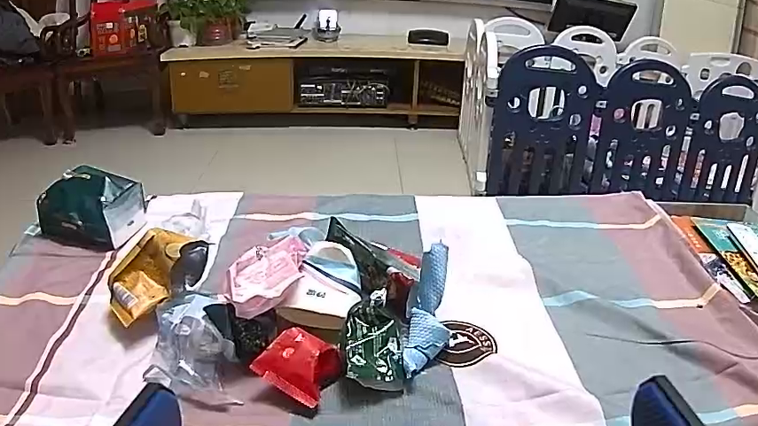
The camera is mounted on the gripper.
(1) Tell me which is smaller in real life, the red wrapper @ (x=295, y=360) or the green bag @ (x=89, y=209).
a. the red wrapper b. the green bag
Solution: a. the red wrapper
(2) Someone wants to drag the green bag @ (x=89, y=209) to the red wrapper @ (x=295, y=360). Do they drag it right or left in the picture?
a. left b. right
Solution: b. right
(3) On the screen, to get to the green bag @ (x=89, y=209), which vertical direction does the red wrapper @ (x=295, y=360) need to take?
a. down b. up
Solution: b. up
